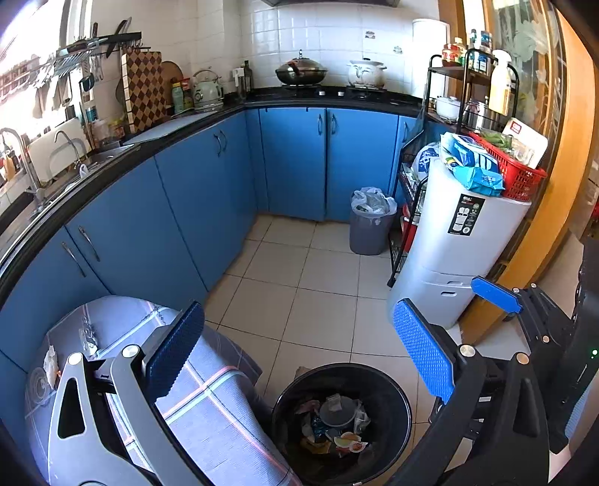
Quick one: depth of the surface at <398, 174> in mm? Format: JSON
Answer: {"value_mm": 1130}
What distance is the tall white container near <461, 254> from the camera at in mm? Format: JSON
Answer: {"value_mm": 608}
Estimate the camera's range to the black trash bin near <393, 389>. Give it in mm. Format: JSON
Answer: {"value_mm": 298}
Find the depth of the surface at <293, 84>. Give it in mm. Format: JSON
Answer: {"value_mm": 1188}
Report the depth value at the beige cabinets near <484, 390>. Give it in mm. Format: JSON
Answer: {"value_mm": null}
